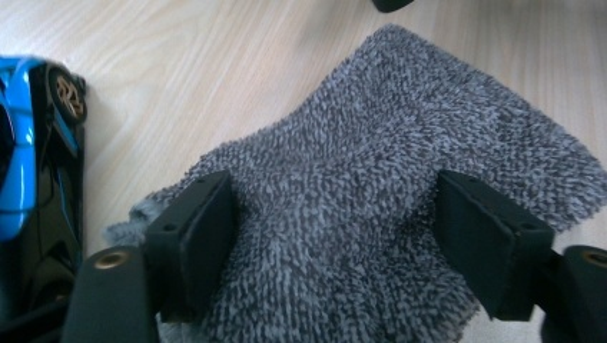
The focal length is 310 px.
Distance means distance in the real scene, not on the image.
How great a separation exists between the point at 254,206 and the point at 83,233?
7.3 centimetres

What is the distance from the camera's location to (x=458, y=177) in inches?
3.31

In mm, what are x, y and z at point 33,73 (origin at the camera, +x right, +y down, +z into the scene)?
(-102, -37, 116)

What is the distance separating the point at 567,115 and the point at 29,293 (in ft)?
0.704

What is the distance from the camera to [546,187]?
8.9 centimetres

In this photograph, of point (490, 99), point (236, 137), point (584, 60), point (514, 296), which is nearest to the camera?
point (514, 296)

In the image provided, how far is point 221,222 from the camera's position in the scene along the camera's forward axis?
82mm

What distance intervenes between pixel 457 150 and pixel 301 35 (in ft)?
0.365

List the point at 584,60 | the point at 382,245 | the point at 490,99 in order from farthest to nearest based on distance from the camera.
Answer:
the point at 584,60
the point at 490,99
the point at 382,245

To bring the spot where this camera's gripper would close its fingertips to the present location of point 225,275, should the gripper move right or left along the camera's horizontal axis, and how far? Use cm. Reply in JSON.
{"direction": "left", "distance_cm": 2.9}

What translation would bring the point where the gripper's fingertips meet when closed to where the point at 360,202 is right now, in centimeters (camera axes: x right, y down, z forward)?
(0.5, 0.1, -3.1)

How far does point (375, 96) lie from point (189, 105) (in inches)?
3.38

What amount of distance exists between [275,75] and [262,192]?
0.083 m

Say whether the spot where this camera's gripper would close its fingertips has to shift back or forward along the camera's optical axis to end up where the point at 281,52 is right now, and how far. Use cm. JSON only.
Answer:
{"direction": "forward", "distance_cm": 4.8}

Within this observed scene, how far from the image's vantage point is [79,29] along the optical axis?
0.168 metres

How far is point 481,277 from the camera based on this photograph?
6.8 cm

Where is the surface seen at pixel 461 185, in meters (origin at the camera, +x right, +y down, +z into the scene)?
(0.040, 0.003, 0.079)

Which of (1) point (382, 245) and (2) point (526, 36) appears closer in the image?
(1) point (382, 245)

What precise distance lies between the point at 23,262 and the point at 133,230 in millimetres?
29

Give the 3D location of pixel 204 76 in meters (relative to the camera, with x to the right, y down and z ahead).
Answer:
(-0.049, -0.047, 0.152)

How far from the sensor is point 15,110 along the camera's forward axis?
4.27 inches

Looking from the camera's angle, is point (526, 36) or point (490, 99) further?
point (526, 36)

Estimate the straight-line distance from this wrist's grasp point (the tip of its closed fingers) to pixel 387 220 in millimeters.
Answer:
34

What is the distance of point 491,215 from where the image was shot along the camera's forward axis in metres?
0.065

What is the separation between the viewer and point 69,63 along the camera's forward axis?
0.155 meters

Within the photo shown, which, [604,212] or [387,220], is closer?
[387,220]

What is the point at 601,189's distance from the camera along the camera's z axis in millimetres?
89
